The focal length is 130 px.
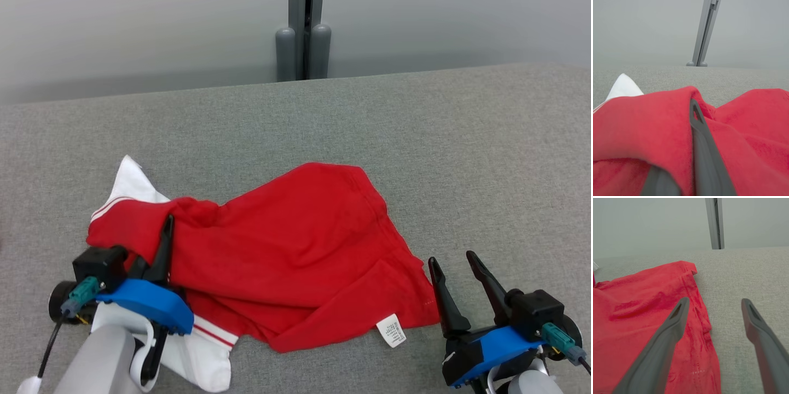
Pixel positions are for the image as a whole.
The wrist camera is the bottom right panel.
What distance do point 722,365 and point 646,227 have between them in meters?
0.719

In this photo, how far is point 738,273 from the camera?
9.20 inches

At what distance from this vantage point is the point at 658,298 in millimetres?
204

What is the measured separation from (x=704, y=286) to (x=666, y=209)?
530 mm

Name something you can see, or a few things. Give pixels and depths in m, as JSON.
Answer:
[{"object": "garment", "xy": [611, 307], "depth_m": 0.229}]

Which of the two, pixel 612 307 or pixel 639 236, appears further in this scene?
pixel 639 236

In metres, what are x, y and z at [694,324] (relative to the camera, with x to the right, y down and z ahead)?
(0.004, 0.033, 0.157)

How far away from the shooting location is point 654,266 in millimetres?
329

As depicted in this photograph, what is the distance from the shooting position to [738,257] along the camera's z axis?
0.287 metres

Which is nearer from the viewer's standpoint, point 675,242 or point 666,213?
point 666,213

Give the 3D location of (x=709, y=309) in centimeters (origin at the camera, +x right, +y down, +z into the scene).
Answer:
(2.6, 1.8, 18.5)

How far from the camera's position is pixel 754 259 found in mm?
267

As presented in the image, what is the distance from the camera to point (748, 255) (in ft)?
0.957

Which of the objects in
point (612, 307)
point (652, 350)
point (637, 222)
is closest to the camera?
point (652, 350)

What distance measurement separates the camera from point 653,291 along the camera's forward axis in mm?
222

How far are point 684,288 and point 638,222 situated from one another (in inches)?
25.04

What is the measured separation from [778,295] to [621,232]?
0.807m

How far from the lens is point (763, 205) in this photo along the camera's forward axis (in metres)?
0.460
